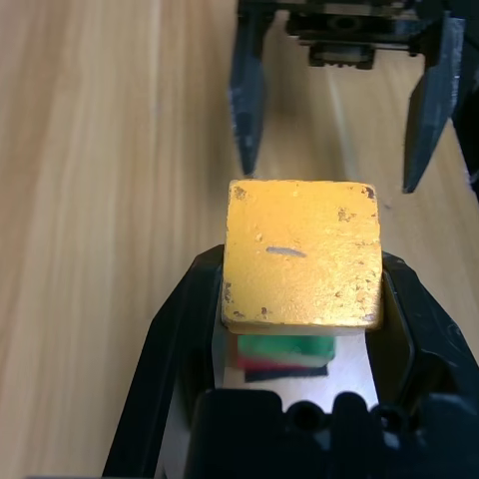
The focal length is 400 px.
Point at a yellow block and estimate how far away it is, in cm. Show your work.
Position in the image: (303, 264)
Endpoints: (224, 256), (381, 259)
Size in pixels = sqrt((381 - 224)**2 + (259 - 256)**2) = 157 px
Physical size ~ 4.1 cm
Distance = focal length * physical size / size in pixels = 400 * 4.1 / 157 = 10.4 cm
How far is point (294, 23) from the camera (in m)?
0.207
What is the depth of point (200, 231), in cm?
26.4
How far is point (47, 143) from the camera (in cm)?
28.8
